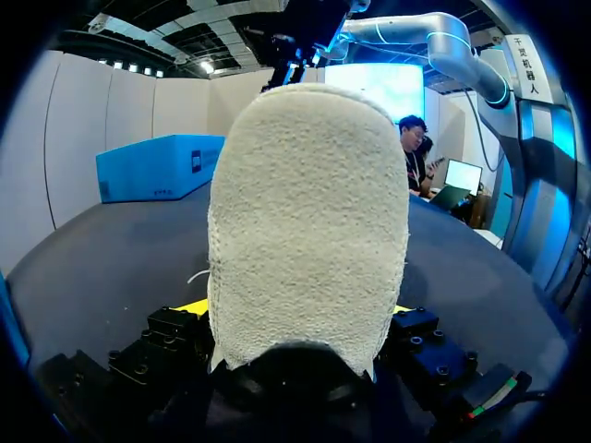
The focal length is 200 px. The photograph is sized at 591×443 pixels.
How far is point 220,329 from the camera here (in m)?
0.057

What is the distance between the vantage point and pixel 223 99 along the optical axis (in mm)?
2078

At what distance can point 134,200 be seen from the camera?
35.7 cm

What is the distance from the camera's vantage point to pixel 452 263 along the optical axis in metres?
0.188

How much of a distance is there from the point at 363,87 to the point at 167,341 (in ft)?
7.090

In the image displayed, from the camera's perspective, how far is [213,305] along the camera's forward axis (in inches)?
2.30

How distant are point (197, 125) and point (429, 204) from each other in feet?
8.846

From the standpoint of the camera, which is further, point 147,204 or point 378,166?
point 147,204

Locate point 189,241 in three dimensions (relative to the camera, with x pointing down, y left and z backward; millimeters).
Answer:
(19, 127, -215)

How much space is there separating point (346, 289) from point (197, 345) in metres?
0.063

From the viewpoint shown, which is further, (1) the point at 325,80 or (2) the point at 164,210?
(1) the point at 325,80

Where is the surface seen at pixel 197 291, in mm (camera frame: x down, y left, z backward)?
(54, 80, -142)

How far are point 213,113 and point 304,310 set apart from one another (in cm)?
283.3

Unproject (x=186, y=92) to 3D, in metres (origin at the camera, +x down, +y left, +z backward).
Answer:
(-1.748, 1.408, -1.824)

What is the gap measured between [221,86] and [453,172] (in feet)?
10.778

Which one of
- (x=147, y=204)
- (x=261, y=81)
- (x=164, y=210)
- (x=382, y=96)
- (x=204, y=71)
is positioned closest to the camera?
(x=164, y=210)

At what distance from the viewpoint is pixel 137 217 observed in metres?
0.272

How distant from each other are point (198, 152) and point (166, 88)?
237.2 centimetres

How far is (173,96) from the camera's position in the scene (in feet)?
5.650

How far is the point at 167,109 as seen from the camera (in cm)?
174.6

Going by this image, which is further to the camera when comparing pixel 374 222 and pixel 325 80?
pixel 325 80

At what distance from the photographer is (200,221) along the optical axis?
27.2cm

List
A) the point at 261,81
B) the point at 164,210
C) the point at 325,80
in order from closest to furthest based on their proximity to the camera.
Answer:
the point at 164,210 < the point at 325,80 < the point at 261,81
